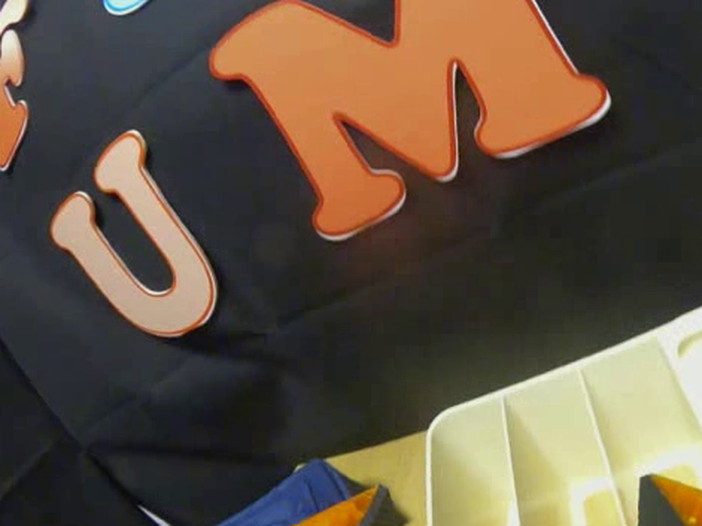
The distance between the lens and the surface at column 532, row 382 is 16.5 inches.
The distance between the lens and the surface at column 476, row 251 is 21.8 inches.
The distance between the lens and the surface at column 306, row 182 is 21.6 inches.
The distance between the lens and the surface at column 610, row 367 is 15.1 inches.
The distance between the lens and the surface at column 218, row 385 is 27.5 inches.
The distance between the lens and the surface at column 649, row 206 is 19.3 inches.
